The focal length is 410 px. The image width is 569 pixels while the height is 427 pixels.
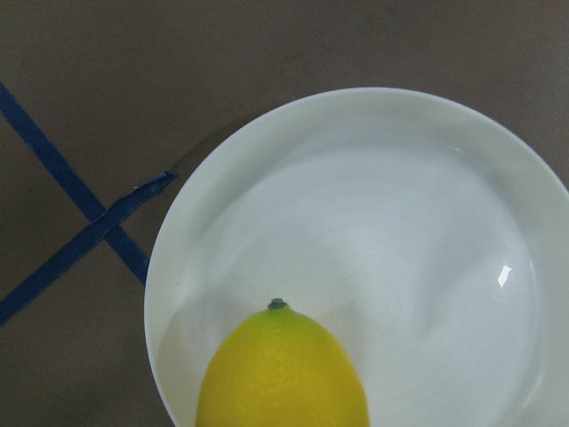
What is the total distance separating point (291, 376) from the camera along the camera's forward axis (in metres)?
0.134

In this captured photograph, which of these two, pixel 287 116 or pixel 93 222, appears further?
pixel 93 222

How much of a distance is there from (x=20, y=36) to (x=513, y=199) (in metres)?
0.233

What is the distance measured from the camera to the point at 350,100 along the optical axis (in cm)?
16.8

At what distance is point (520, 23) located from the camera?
7.12 inches

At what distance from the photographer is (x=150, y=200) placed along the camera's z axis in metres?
0.191

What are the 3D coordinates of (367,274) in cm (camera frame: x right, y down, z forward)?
(3.6, 2.6, 18.2)

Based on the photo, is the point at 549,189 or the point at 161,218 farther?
the point at 161,218

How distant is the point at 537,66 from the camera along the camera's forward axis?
0.181 m

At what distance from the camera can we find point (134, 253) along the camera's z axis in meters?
0.191

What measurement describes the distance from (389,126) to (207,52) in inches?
3.49

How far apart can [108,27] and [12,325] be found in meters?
0.147

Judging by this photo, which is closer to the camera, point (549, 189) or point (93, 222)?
point (549, 189)

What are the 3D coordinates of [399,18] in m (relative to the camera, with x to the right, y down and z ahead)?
(0.051, -0.088, 0.183)

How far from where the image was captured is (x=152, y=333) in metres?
0.173

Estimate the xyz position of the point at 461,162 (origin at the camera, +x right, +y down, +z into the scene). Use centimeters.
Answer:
(7.5, -2.3, 17.6)

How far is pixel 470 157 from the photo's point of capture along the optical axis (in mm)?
174

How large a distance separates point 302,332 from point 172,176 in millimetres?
94

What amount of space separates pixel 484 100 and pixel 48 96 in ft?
0.651

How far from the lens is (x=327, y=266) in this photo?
18.3 cm

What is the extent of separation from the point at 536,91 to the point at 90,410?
249mm
